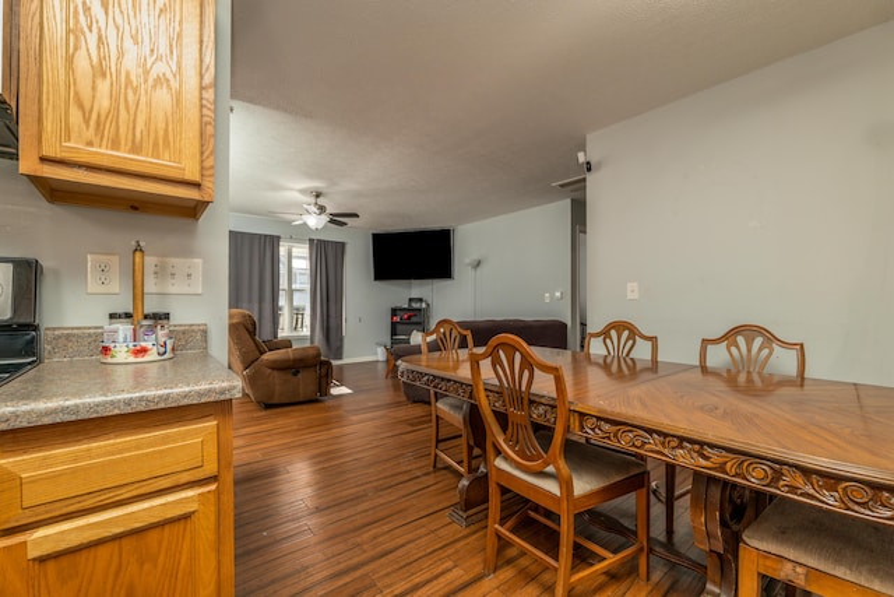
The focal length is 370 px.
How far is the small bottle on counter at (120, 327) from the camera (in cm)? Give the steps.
Endpoints: (102, 327), (135, 327)
Actual size ≈ 9.5 cm
Size in pixels = 135 − 102 = 33 px
Distance = focal length × actual size ÷ size in pixels = 370 × 9.5 ÷ 33 = 106.5 cm
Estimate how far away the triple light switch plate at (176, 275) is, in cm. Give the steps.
Endpoints: (144, 275), (202, 276)
Actual size ≈ 19.8 cm
Size in pixels = √((202 − 144)² + (276 − 275)²) = 58 px
Distance = focal length × actual size ÷ size in pixels = 370 × 19.8 ÷ 58 = 126.3 cm
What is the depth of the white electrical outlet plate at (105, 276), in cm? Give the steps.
Endpoints: (102, 253), (102, 294)
Actual size ≈ 13.1 cm
Size in pixels = 294 − 253 = 41 px
Distance = focal length × actual size ÷ size in pixels = 370 × 13.1 ÷ 41 = 118.2 cm
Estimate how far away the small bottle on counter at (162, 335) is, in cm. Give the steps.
Endpoints: (161, 312), (162, 358)
Actual size ≈ 14.2 cm
Size in pixels = √((162 − 161)² + (358 − 312)²) = 46 px
Distance = focal length × actual size ÷ size in pixels = 370 × 14.2 ÷ 46 = 114.2 cm
